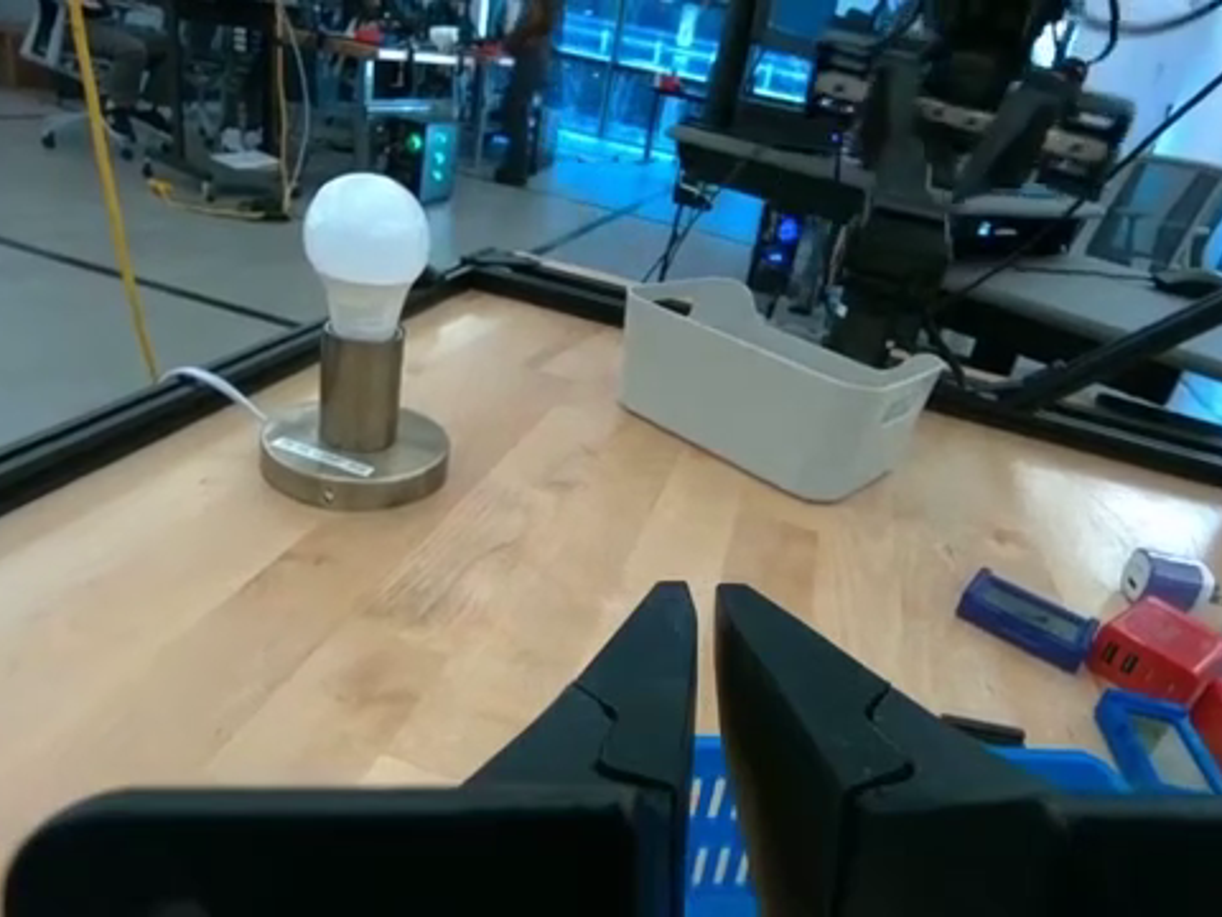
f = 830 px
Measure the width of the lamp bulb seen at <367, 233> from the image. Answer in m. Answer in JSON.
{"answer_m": 0.056}
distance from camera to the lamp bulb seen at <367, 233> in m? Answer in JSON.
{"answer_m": 0.380}
